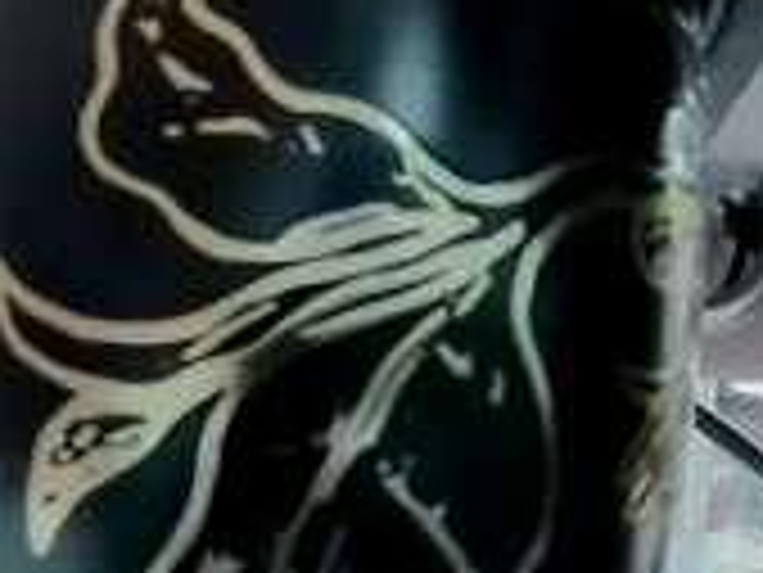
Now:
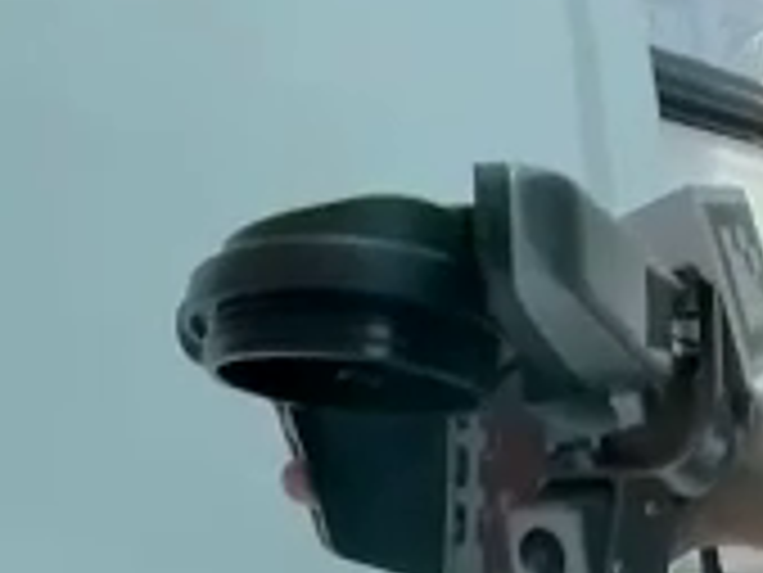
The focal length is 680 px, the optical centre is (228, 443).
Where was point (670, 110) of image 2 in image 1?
hidden
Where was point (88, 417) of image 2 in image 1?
hidden
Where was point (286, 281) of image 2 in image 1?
moved
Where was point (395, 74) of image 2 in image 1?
out of view
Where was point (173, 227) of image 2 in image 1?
out of view
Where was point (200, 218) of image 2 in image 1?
out of view
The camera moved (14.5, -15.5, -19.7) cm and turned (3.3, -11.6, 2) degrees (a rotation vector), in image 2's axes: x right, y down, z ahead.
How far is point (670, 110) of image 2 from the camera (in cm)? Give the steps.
Match in image 1: hidden, so can't triangulate
Estimated depth ≈ 120.7 cm
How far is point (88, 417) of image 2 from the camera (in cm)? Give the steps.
Match in image 1: hidden, so can't triangulate
Estimated depth ≈ 73.3 cm
